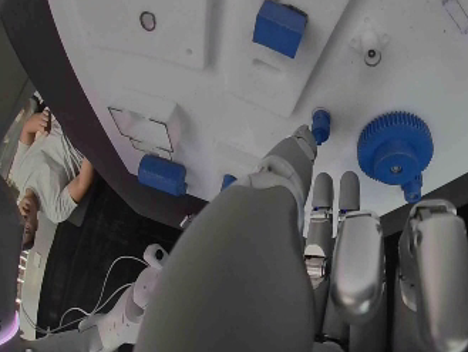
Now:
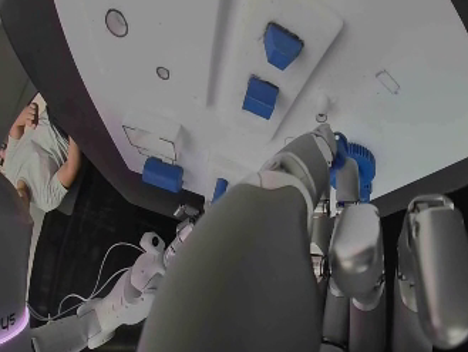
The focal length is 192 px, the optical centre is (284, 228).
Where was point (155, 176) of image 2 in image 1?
[152, 175]
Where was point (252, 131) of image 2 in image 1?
[268, 96]
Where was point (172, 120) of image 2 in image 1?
[165, 96]
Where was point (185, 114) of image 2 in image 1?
[180, 85]
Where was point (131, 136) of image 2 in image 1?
[120, 122]
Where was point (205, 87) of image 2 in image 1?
[201, 30]
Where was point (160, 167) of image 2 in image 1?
[157, 165]
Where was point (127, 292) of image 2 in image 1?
[129, 310]
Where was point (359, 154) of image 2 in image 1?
[414, 126]
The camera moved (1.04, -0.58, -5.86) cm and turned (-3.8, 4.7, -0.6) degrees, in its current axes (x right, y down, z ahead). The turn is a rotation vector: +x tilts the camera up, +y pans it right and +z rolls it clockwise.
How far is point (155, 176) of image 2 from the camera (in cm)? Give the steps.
In image 1: (152, 175)
Lens distortion: too large to triangulate
Depth by eye ~ 24.5 cm
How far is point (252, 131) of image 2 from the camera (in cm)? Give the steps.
In image 1: (268, 96)
Lens distortion: too large to triangulate
Depth by eye ~ 16.9 cm
